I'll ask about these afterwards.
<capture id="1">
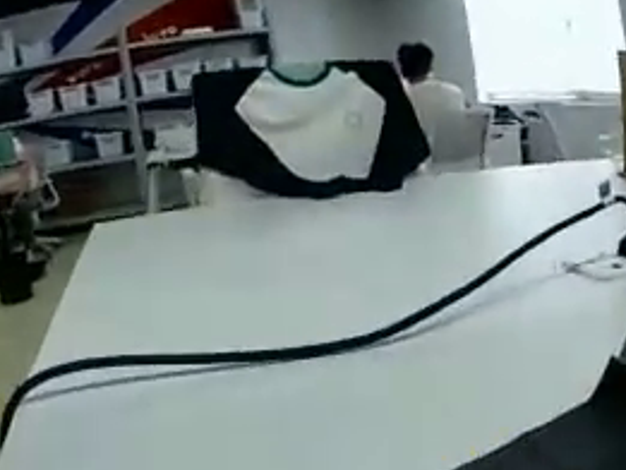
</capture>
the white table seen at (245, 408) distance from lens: 0.245 m
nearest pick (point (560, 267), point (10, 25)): Point (560, 267)
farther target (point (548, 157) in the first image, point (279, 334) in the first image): Point (548, 157) in the first image
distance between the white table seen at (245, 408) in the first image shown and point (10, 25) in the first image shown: 5.561 m
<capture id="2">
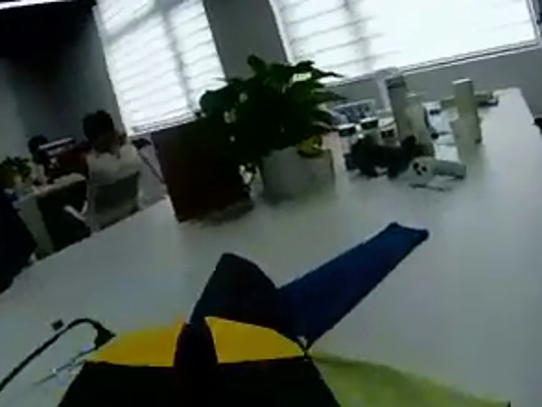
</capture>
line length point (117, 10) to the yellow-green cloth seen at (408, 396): 4.356 m
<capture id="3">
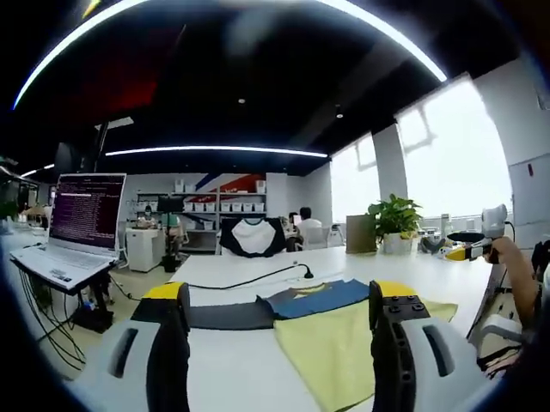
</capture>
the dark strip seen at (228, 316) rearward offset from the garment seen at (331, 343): 0.113 m
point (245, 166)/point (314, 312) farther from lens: Point (245, 166)
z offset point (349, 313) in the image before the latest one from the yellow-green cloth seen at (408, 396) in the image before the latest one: 0.165 m
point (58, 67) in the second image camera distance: 4.627 m
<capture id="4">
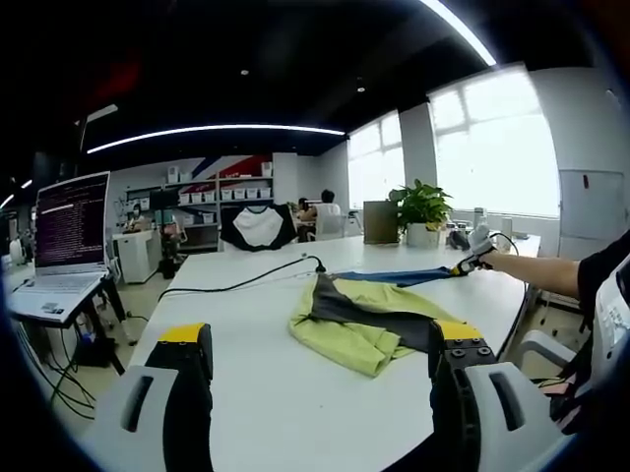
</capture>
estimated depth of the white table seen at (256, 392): 0.200 m
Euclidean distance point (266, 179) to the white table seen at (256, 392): 5.400 m
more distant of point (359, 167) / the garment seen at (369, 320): Point (359, 167)
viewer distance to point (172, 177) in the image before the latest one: 4.978 m
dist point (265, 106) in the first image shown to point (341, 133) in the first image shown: 0.160 m
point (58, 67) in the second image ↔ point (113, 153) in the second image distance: 3.389 m
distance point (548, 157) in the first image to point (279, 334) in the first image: 3.322 m
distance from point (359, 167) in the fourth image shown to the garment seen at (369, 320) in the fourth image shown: 4.242 m
